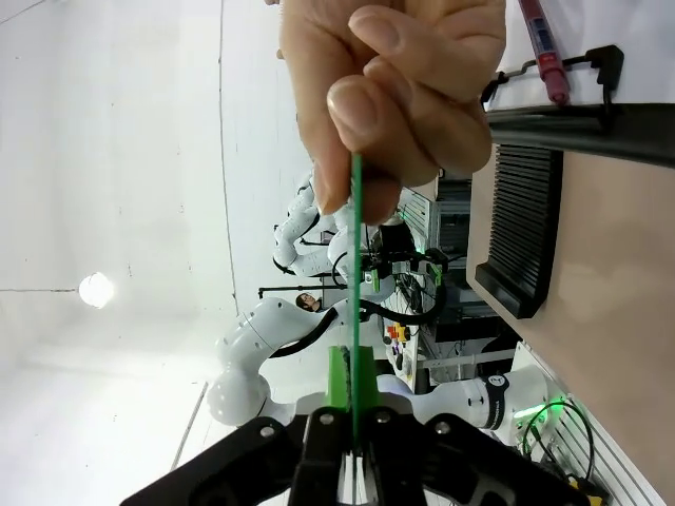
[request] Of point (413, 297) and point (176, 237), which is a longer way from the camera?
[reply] Point (176, 237).
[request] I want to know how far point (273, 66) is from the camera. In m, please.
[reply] Roughly 4.27 m.
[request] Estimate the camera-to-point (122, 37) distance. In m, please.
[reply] Roughly 3.91 m.
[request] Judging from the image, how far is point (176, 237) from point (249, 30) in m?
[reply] Roughly 2.93 m.
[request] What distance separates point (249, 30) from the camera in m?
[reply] Roughly 4.08 m.
